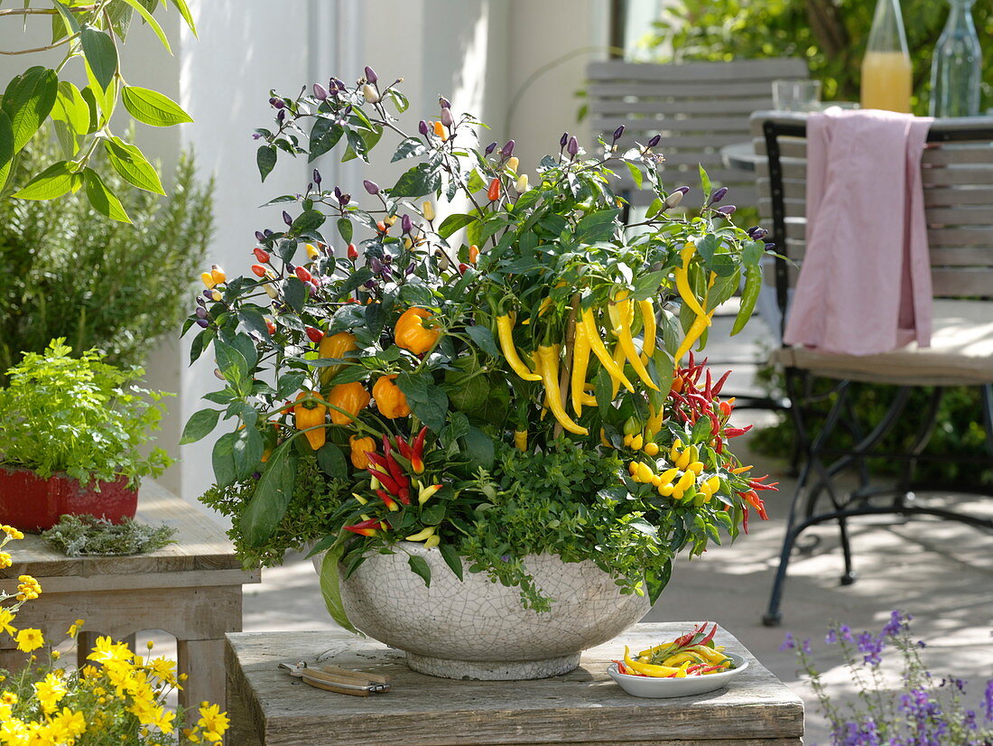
How big is the depth gap between the point at 289,79 and the white ceramic bowl planter at 487,616 in centimeters? Digits only.
=> 304
Which is the more distant of the pink towel draped on chair and the small white dish?
=> pink towel draped on chair
Is it the case that the point at 846,322 is closer to the camera than the point at 587,427? Reply YES or NO.
=> NO
So how far away from us is the yellow chili pepper at 579,368 in this picture in centimeters? Digits only.
=> 230
Taking depth into account, what's the distance between the point at 289,79 and the yellow chili pepper at 579,368 in centimeters? Digits only.
=> 325
Determine the distance from the pink towel draped on chair at 863,236 to the white ceramic bowl planter at 487,616. Give it in centimeters. Digits only.
=> 226
Guess how far the point at 259,532 is from the lens. Give it in centimeters. Digits only.
=> 235
